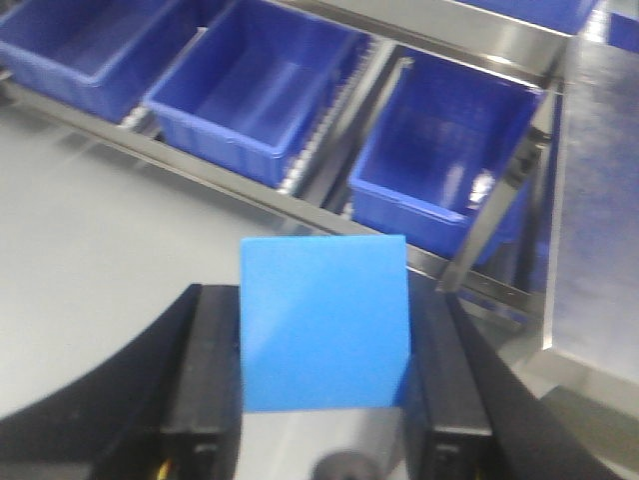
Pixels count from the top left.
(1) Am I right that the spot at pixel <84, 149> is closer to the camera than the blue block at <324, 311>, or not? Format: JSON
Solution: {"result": false}
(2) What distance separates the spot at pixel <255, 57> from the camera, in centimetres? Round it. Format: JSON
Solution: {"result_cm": 141}
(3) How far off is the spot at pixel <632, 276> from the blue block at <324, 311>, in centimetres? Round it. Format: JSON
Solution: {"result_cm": 44}
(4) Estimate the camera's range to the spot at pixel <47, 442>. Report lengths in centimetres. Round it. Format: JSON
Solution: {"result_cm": 6}
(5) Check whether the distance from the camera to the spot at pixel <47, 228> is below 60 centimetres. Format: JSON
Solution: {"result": false}
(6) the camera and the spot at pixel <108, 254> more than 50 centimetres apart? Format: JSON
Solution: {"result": true}
